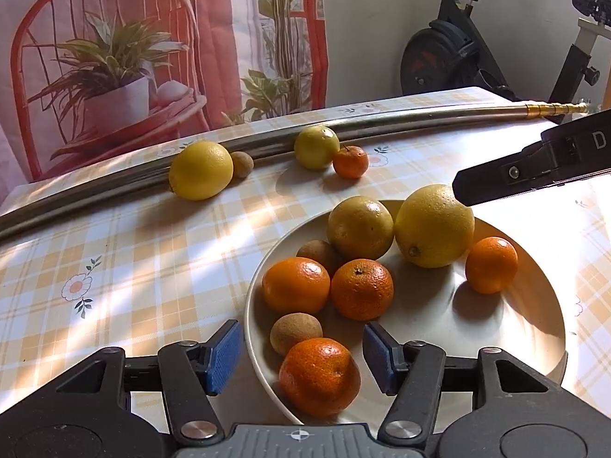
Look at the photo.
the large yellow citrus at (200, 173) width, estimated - 6.2 cm.
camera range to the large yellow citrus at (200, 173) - 29.8 cm.
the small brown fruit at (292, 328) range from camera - 17.8 cm.
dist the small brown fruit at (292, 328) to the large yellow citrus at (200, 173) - 18.3 cm.
